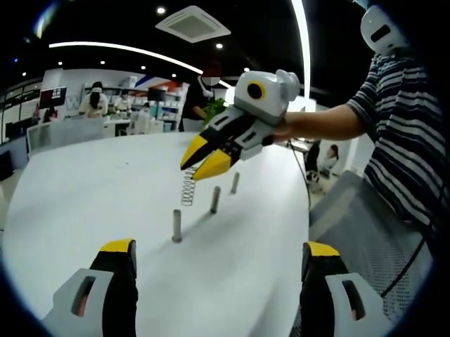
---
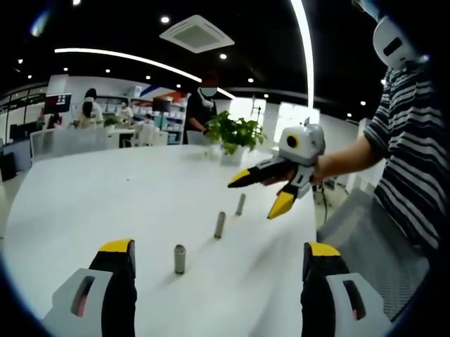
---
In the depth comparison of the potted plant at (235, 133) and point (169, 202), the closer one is point (169, 202).
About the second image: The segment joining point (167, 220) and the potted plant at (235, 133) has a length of 70.5 centimetres.
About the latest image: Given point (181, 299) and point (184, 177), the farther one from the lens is point (184, 177).
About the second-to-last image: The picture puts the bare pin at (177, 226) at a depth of 20.2 centimetres.
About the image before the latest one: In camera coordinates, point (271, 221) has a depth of 30.6 centimetres.
